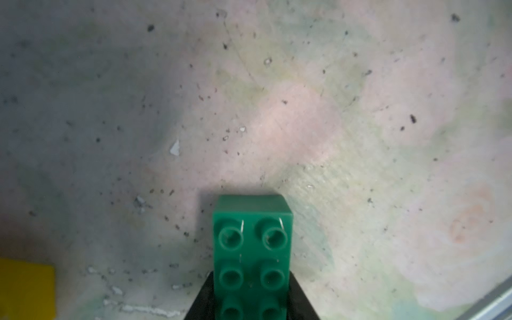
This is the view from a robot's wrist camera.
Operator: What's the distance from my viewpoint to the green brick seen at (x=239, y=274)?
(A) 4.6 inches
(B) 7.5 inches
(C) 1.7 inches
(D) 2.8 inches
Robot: D
